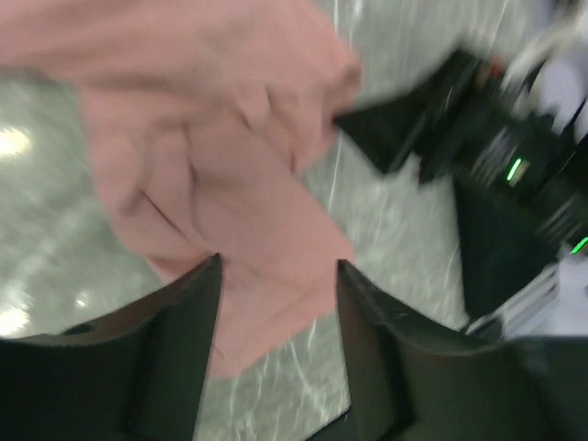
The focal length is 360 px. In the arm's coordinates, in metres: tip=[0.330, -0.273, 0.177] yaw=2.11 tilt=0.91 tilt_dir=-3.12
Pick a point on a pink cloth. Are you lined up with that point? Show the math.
Pink cloth: at (211, 96)
Where the gripper would land if it went straight down: (190, 228)
Gap right in the picture ≈ 0.028 m
Gap up in the picture ≈ 0.100 m
Picture right, in the arm's axes = (cos(yaw), sin(yaw)) = (cos(2.11), sin(2.11)) = (-0.513, 0.858)
Picture up, in the arm's axes = (-sin(yaw), cos(yaw)) = (-0.858, -0.513)
Move = gap right × picture right + gap up × picture up = 0.028 × (-0.513, 0.858) + 0.100 × (-0.858, -0.513) = (-0.100, -0.027) m
Target = tip + move = (0.330, -0.273) + (-0.100, -0.027) = (0.230, -0.300) m
Distance to move = √((-0.100)² + (-0.027)²) = 0.104 m
Lined up (within 0.02 m)? 0.104 ≥ 0.02, so no
